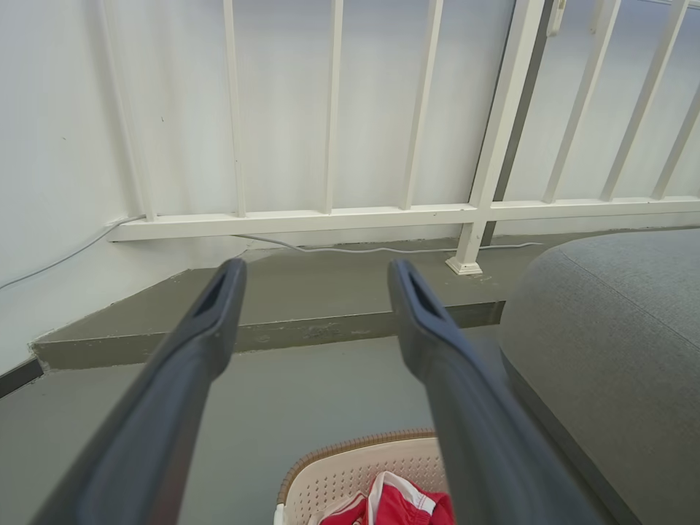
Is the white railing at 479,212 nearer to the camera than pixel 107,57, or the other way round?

pixel 107,57

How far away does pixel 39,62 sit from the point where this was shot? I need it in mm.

488 mm

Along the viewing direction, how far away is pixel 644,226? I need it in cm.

124.5 cm

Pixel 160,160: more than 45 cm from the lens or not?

yes

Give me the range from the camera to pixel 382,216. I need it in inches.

33.6 in

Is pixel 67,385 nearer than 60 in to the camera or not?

yes

